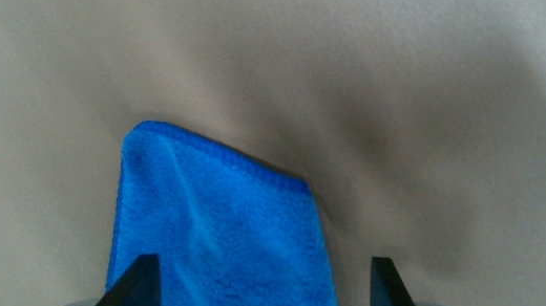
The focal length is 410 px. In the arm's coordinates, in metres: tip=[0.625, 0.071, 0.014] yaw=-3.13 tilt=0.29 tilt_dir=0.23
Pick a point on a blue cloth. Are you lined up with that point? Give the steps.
Blue cloth: pixel (231, 224)
Spot straight below the gripper: (273, 263)
Error right in the image ≈ -0.018 m
Error up in the image ≈ 0.015 m
Image right, in the arm's axes = (cos(yaw), sin(yaw)) = (cos(-3.13), sin(-3.13)) = (-1.000, -0.012)
Image up, in the arm's axes = (-sin(yaw), cos(yaw)) = (0.012, -1.000)
Move = error right * image right + error up * image up = -0.018 * (-1.000, -0.012) + 0.015 * (0.012, -1.000) = (0.018, -0.015) m
Goal = tip + move = (0.625, 0.071) + (0.018, -0.015) = (0.643, 0.056) m
Length of the move = sqrt(0.018^2 + (-0.015)^2) = 0.023 m
Lined up (within 0.02 m)? 0.023 >= 0.02, so no
